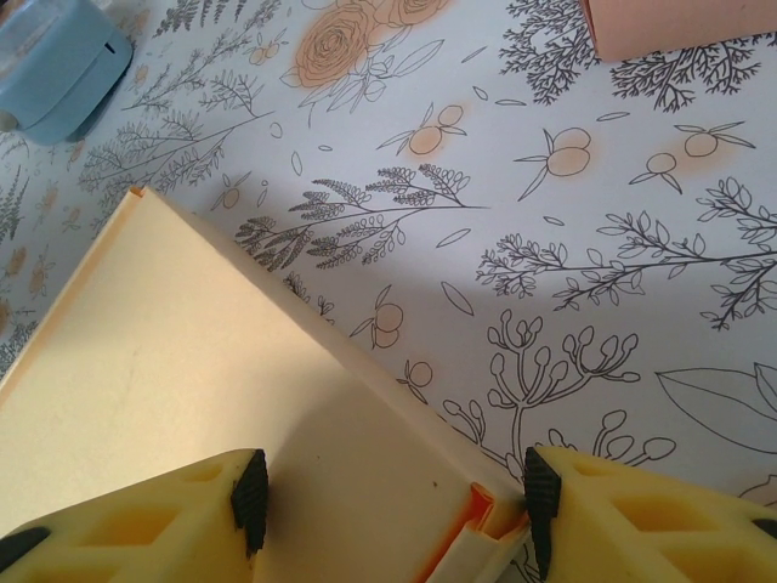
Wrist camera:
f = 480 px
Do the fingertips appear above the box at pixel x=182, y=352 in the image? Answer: no
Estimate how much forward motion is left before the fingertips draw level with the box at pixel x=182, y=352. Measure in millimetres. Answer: 35 mm
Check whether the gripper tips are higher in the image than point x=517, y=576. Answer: yes
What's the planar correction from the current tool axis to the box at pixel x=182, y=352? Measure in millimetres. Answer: 55 mm to the left, 5 mm up
